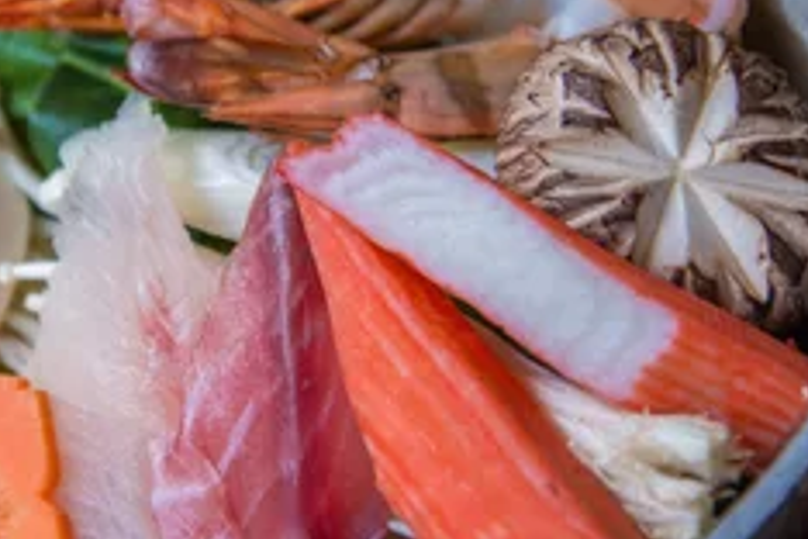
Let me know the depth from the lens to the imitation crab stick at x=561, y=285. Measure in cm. 36.8
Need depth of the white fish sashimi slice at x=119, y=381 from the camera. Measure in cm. 39.7
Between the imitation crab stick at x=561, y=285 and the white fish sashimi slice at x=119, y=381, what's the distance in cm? 6.3
